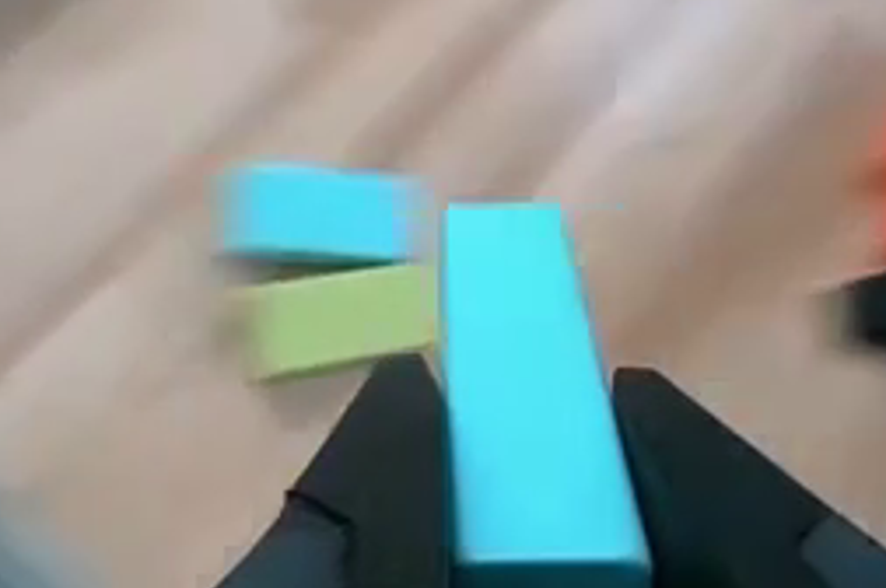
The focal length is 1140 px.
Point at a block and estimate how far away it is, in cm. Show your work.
Pixel: (555, 554)
Edges: (457, 519), (636, 514)
Size in pixels = sqrt((636 - 457)^2 + (519 - 514)^2) = 179 px
Real size: about 1.2 cm
Depth = focal length * real size / size in pixels = 1140 * 1.2 / 179 = 7.6 cm
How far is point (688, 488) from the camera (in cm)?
7.9
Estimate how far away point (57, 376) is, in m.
0.343
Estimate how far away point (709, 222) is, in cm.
48.1
